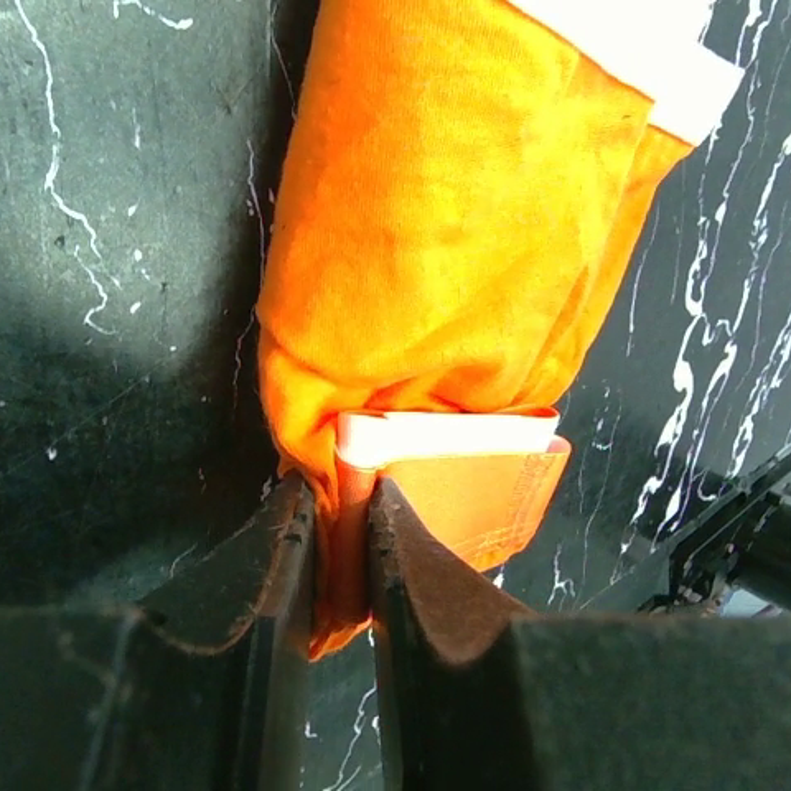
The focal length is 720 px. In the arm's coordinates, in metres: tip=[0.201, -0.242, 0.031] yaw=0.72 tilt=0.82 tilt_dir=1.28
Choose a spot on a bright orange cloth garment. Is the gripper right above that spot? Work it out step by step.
Bright orange cloth garment: at (478, 155)
Spot straight below the gripper: (283, 451)
Offset right in the picture ≈ 0.019 m
Offset up in the picture ≈ 0.066 m
Picture right, in the arm's axes = (cos(yaw), sin(yaw)) = (cos(0.72), sin(0.72)) = (0.752, 0.659)
Picture up, in the arm's axes = (-sin(yaw), cos(yaw)) = (-0.659, 0.752)
Move = offset right · picture right + offset up · picture up = 0.019 · (0.752, 0.659) + 0.066 · (-0.659, 0.752) = (-0.029, 0.062) m
Goal = tip + move = (0.201, -0.242) + (-0.029, 0.062) = (0.172, -0.180) m
Length of the move = √((-0.029)² + 0.062²) = 0.068 m
Lined up (within 0.02 m)? 0.068 ≥ 0.02, so no
